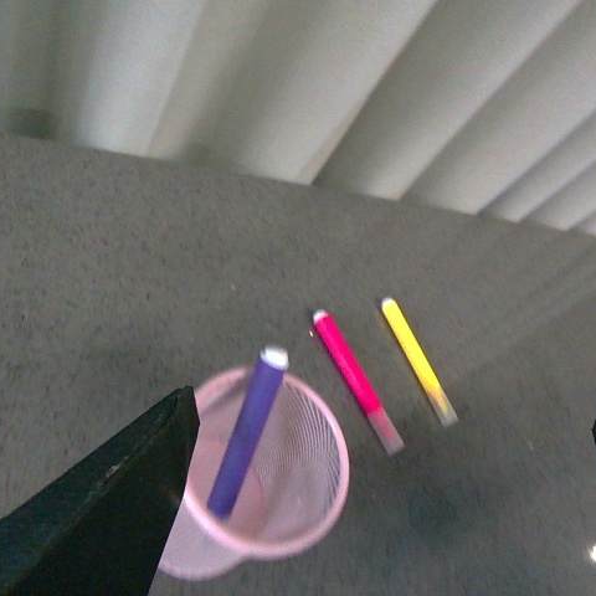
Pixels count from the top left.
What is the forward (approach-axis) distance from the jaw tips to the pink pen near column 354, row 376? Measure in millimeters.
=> 256mm
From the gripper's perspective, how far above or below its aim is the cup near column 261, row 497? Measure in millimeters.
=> 194mm down
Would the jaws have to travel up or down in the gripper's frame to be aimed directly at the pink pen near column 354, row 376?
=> down
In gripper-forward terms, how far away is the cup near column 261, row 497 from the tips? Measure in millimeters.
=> 134mm
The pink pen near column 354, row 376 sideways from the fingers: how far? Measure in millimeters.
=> 2mm to the left
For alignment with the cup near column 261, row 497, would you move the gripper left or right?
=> left
